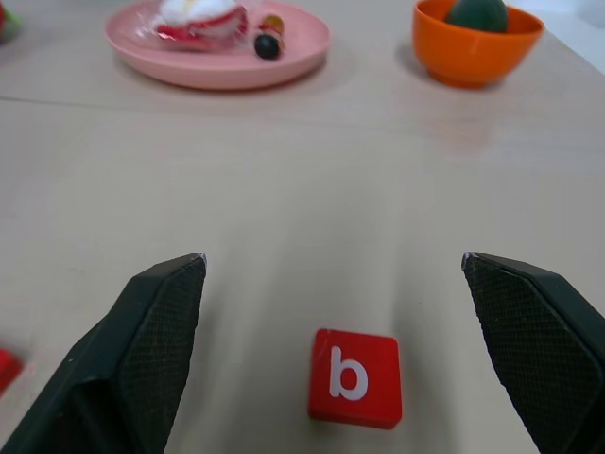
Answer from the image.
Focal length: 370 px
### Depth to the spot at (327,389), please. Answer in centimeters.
12.3 centimeters.

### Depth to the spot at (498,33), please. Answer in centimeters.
29.5 centimeters.

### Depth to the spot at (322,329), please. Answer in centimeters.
13.8 centimeters.

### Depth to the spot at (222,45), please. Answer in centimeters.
31.5 centimeters.

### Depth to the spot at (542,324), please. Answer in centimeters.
7.0 centimeters.

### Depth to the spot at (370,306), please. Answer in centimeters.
15.5 centimeters.

